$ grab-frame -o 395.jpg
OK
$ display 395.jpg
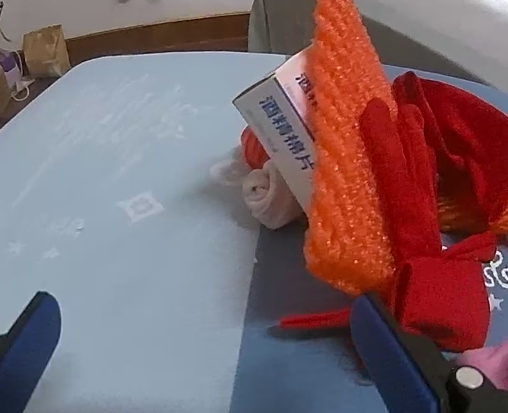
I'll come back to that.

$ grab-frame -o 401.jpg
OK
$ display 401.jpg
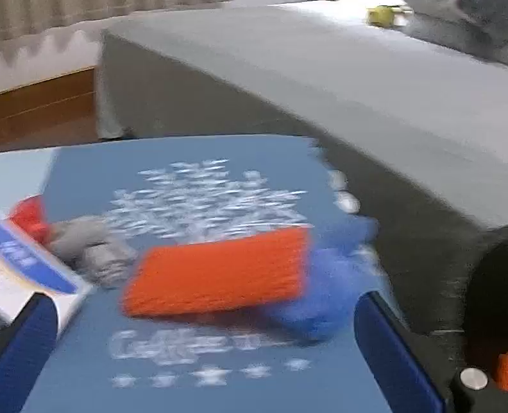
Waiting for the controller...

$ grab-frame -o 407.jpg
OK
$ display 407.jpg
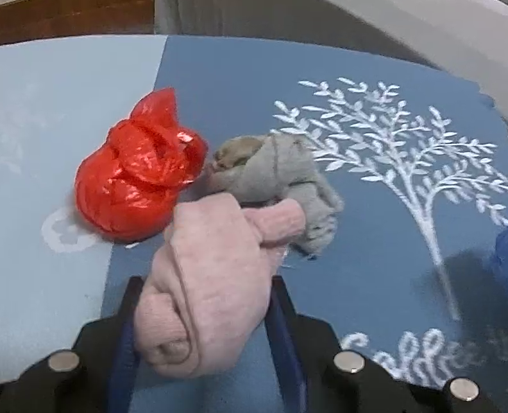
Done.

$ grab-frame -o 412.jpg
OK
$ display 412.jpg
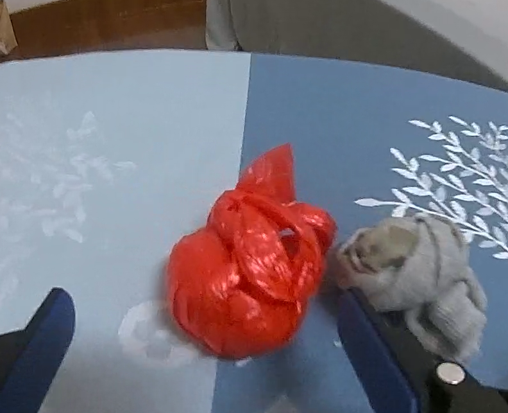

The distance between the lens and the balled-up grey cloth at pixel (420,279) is 13.3cm.
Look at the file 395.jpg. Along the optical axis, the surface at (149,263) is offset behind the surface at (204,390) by 5.4cm.
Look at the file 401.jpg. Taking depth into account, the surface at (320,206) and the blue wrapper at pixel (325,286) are 15.8cm apart.
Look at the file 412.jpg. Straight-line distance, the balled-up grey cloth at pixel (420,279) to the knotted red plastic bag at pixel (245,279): 6.4cm.
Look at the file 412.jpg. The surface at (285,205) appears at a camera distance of 15.8cm.
